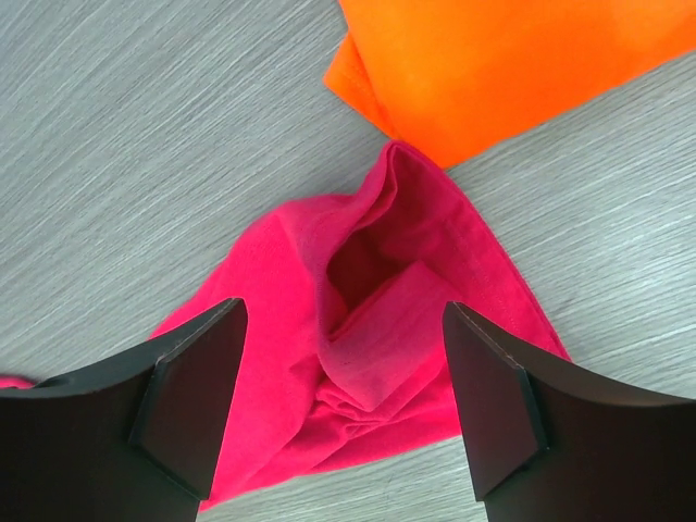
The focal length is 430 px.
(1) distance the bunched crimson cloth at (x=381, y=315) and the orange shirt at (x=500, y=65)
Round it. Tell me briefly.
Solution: It comes to 13 centimetres.
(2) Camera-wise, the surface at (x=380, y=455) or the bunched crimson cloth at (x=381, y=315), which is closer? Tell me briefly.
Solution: The bunched crimson cloth at (x=381, y=315) is closest.
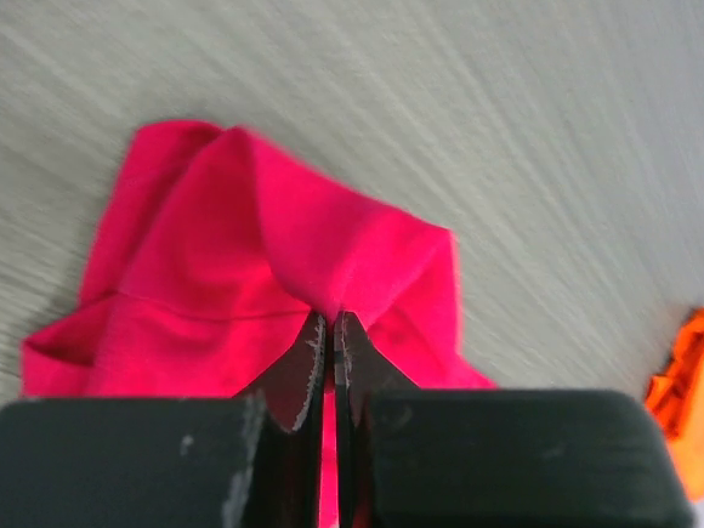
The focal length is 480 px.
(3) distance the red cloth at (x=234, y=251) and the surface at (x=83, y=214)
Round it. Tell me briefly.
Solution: It comes to 6 centimetres.
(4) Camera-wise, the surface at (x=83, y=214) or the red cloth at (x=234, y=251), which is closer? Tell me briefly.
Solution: The surface at (x=83, y=214) is closest.
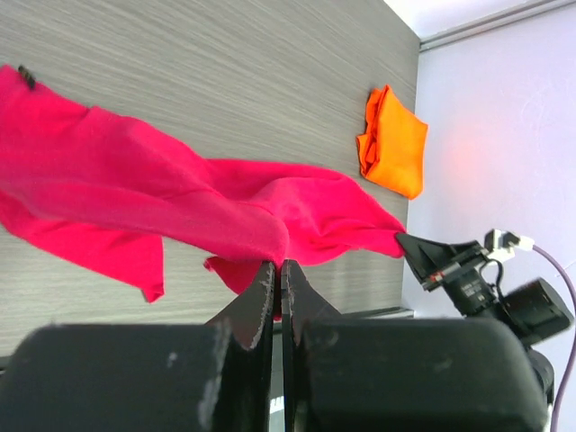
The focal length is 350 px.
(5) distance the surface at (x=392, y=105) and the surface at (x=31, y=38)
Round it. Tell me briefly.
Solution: It comes to 65 centimetres.
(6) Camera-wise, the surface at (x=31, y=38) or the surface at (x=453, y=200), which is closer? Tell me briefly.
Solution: The surface at (x=31, y=38) is closest.
